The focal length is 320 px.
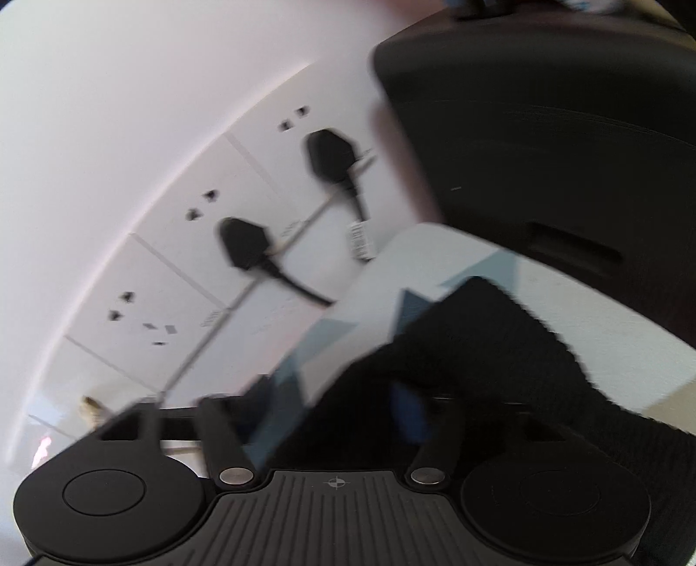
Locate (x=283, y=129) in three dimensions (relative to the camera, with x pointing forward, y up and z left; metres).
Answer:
(0.194, 0.114, 0.033)

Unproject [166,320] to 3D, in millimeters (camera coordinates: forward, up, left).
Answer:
(203, -14, 115)

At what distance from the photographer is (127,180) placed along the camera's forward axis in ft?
0.516

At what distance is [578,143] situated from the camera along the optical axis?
11.6cm

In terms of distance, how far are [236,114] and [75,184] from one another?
111mm

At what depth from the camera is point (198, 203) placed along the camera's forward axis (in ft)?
0.608

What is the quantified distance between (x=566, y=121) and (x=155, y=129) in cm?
22.7

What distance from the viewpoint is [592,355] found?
0.123m

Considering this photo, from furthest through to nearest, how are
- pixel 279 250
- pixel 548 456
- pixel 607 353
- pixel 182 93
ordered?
pixel 279 250, pixel 182 93, pixel 607 353, pixel 548 456

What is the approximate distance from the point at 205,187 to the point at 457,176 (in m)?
0.175

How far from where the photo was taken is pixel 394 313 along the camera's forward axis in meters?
0.205

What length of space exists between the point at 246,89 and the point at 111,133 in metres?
0.089

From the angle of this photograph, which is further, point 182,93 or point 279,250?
point 279,250

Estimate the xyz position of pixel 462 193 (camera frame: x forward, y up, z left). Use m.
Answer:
(0.225, 0.081, -0.098)

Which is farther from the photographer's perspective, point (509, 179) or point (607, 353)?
point (509, 179)

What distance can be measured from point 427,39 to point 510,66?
0.050 meters

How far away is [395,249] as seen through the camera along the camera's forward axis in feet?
0.776

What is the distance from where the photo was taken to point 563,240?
6.88 inches

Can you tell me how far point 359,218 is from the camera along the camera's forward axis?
10.05 inches

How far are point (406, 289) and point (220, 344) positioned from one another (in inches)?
5.58

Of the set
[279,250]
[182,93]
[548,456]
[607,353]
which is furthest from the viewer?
[279,250]

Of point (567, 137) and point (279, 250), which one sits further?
point (279, 250)

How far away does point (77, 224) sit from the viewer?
149 mm
